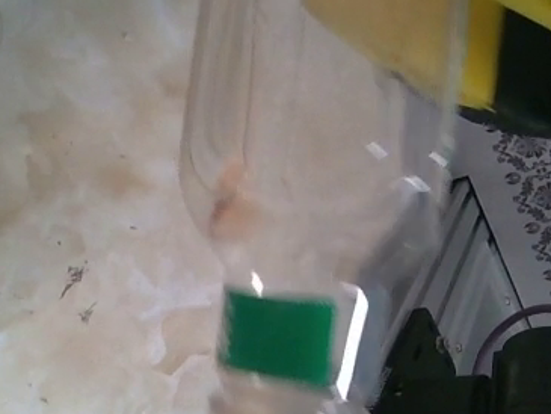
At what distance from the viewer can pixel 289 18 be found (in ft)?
0.414

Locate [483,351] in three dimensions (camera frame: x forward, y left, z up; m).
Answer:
(0.561, -0.197, -0.137)

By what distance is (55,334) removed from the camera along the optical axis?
226 mm

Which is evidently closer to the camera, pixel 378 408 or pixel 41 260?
pixel 41 260

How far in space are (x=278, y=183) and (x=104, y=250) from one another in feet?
0.501

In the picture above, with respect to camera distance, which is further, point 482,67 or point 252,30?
point 482,67

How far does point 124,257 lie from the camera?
26.2 cm

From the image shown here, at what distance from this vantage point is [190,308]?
0.938 feet

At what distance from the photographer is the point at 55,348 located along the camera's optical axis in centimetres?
22.5

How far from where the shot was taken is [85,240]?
24.8 cm

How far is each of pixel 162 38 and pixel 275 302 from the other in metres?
0.231

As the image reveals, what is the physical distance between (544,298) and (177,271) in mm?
514

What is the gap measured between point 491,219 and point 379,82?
556 mm

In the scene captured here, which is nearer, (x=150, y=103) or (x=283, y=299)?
(x=283, y=299)

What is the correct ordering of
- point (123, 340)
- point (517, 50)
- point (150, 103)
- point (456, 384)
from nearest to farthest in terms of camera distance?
point (517, 50) < point (123, 340) < point (150, 103) < point (456, 384)

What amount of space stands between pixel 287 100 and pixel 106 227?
158 mm

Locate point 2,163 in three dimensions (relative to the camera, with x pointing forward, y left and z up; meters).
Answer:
(0.228, 0.106, 0.017)

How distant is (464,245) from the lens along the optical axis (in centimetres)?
58.6

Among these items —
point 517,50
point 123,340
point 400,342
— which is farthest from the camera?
point 400,342

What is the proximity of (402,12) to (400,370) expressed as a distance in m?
0.331

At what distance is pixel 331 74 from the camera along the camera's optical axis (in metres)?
0.128

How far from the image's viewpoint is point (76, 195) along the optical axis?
25.1 centimetres

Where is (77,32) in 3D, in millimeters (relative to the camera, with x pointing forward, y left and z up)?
(274, 91, 80)
